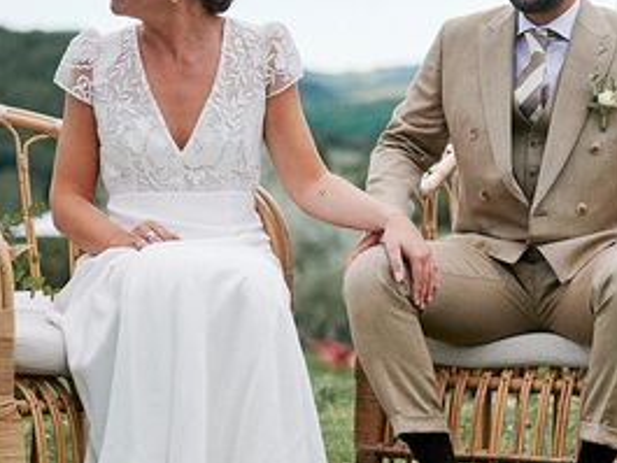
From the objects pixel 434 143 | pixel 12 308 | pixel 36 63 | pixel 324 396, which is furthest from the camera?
pixel 36 63

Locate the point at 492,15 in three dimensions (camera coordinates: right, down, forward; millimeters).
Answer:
(520, -615, 5048)

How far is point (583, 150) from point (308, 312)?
30.2 ft

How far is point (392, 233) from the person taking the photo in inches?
184

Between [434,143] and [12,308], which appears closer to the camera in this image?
[12,308]

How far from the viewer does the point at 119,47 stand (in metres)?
4.80

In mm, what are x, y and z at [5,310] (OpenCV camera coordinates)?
(-706, 184, 4301)

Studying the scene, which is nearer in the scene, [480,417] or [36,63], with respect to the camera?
[480,417]

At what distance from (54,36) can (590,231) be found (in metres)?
10.8

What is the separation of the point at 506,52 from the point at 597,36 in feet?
0.84

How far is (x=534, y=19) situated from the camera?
16.3ft

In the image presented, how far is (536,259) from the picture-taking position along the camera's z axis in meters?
4.84

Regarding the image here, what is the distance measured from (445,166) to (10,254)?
4.42ft

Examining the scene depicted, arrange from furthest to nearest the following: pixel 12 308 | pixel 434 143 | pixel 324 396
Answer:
pixel 324 396
pixel 434 143
pixel 12 308

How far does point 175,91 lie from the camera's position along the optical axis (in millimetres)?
4764

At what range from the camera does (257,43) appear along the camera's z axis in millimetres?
4821

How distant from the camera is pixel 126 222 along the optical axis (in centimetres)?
477

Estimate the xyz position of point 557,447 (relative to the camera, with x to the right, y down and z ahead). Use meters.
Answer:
(0.65, 0.57, 4.66)

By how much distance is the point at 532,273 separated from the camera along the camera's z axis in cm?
483

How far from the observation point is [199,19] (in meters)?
4.80

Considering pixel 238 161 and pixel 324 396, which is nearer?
pixel 238 161

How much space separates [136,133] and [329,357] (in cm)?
774

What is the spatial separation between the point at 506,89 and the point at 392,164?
39cm
